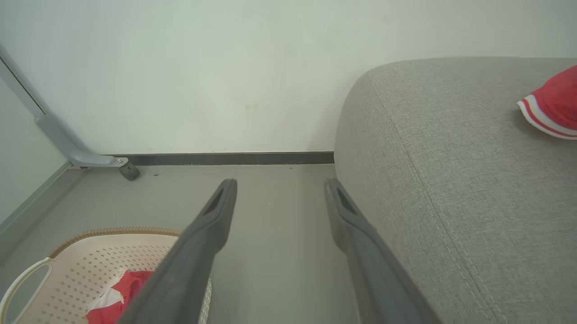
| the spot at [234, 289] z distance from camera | 447mm |
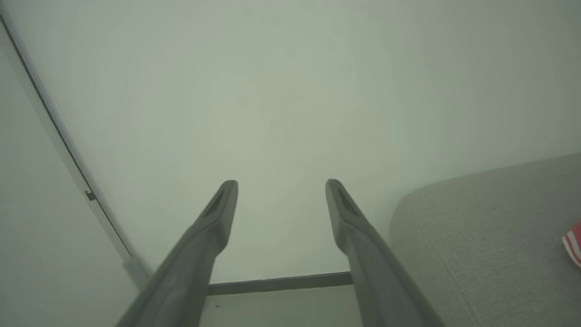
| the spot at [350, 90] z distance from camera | 467mm |
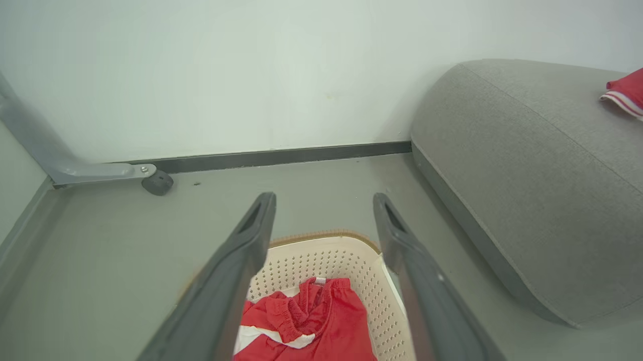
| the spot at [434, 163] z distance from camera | 581mm |
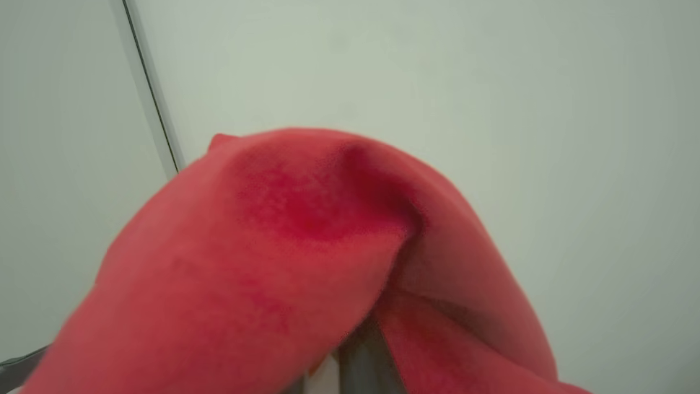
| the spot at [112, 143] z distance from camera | 655mm |
